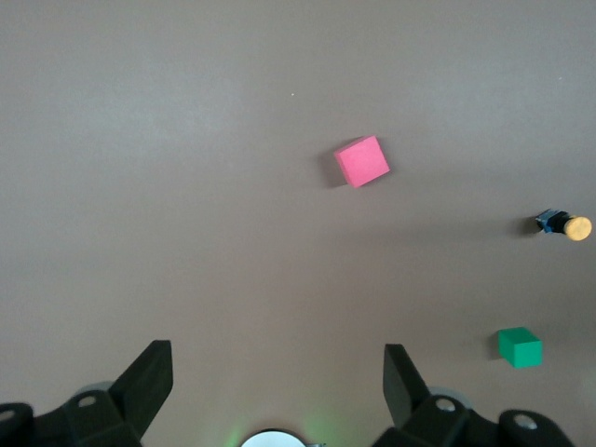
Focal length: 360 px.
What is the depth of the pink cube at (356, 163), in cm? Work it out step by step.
True span: about 6.3 cm
Edges: (342, 171), (381, 151)
Apparent span = sqrt((381 - 342)^2 + (171 - 151)^2) = 44 px
Depth = focal length * true span / apparent span = 360 * 6.3 / 44 = 51.5 cm
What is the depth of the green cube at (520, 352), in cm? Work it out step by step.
True span: about 7.3 cm
Edges: (520, 327), (520, 367)
Apparent span = 367 - 327 = 40 px
Depth = focal length * true span / apparent span = 360 * 7.3 / 40 = 65.7 cm
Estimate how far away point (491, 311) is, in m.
0.673
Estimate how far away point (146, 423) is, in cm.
12.6
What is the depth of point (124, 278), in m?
0.633
